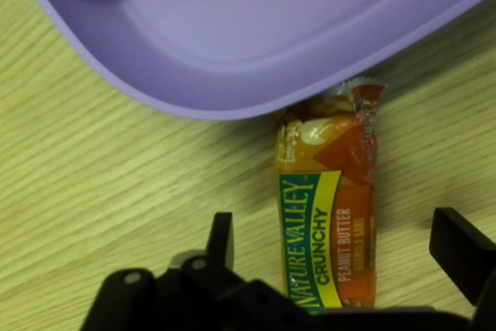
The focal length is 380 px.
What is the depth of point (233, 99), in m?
0.147
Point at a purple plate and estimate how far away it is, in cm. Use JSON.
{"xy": [232, 96], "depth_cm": 15.0}
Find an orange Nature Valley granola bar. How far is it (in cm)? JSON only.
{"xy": [328, 208], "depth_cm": 15.3}
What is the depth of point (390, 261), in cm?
18.7
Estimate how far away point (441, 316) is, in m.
0.096
